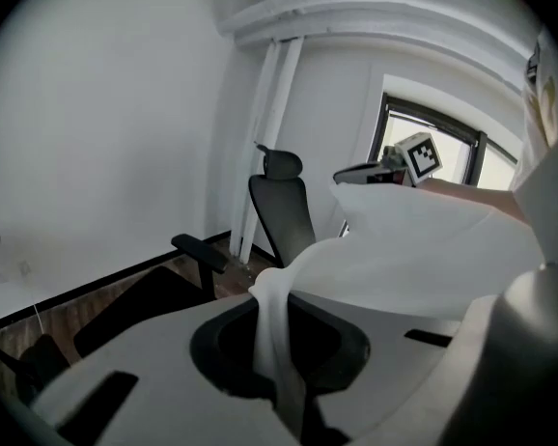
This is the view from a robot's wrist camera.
[INFO] deeper object, the surface at <390, 107> vs the surface at <193, 279>: the surface at <193, 279>
[INFO] distant one of the surface at <256, 149>, the surface at <275, 187>: the surface at <256, 149>
[INFO] estimated depth of the surface at <318, 112>: 0.911 meters
[INFO] the surface at <242, 121> distance to camera: 1.213 meters
[INFO] the surface at <216, 112> camera depth: 0.965 meters
